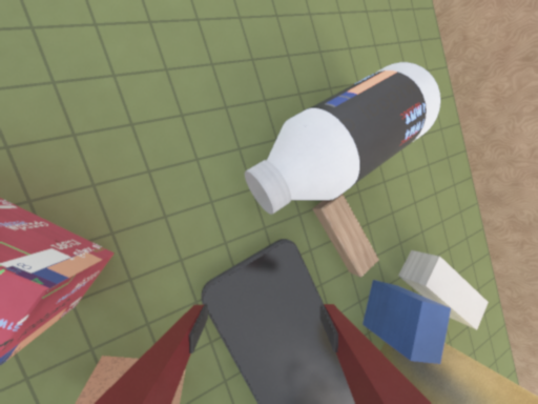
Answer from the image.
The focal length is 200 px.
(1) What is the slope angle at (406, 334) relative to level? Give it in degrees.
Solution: approximately 90°
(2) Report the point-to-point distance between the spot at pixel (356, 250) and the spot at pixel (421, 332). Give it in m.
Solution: approximately 0.067 m
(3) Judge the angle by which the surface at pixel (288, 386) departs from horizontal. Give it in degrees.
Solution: approximately 0°
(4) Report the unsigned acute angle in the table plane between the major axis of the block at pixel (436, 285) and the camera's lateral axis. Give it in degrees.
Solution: approximately 37°
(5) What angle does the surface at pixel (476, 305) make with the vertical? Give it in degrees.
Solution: approximately 90°
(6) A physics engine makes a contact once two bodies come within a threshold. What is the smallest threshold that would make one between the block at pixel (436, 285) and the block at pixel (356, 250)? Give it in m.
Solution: approximately 0.044 m
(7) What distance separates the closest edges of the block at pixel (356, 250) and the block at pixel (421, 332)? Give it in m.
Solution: approximately 0.022 m
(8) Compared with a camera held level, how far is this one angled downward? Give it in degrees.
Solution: approximately 72°
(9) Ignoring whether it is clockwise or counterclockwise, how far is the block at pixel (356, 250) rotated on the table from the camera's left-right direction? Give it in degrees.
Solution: approximately 57°
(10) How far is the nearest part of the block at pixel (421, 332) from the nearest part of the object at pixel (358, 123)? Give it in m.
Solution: approximately 0.095 m
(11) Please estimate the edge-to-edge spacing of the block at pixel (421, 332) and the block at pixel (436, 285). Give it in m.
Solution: approximately 0.008 m
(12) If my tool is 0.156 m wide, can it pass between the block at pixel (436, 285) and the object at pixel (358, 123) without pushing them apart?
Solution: no
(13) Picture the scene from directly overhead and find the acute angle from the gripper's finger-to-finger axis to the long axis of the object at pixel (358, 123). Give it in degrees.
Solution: approximately 33°
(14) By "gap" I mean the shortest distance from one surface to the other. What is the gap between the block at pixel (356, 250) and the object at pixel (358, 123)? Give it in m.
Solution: approximately 0.010 m
